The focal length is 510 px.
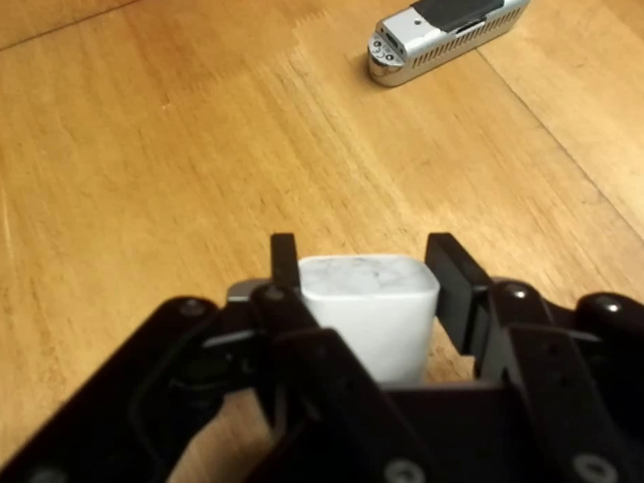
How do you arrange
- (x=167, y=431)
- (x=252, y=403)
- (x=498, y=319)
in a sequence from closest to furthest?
(x=167, y=431) → (x=498, y=319) → (x=252, y=403)

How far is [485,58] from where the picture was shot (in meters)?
0.262

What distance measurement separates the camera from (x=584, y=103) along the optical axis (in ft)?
0.828

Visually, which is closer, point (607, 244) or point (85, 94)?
point (607, 244)

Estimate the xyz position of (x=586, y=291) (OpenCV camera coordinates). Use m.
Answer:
(0.106, 0.020, 0.214)

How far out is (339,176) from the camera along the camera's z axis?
231mm

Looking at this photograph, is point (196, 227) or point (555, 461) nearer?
point (555, 461)

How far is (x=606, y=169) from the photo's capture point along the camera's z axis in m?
0.237

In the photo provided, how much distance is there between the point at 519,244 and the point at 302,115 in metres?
0.113

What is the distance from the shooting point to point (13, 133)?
23.4 cm

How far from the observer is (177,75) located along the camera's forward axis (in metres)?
0.252

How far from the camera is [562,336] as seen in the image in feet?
0.343

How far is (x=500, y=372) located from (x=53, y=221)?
193mm

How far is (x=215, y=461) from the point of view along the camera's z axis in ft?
0.583

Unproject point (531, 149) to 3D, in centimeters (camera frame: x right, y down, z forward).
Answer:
(9.5, -4.2, 24.1)

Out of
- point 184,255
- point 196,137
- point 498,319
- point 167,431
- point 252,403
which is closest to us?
point 167,431

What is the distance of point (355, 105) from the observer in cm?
24.7

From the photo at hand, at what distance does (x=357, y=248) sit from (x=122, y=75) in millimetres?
148

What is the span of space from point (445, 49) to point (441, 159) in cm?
5.4

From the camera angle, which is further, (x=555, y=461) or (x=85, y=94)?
(x=85, y=94)

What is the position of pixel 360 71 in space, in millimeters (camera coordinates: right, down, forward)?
(19, -85, 256)

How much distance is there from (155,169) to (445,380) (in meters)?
0.153

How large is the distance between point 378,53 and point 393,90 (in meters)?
0.021
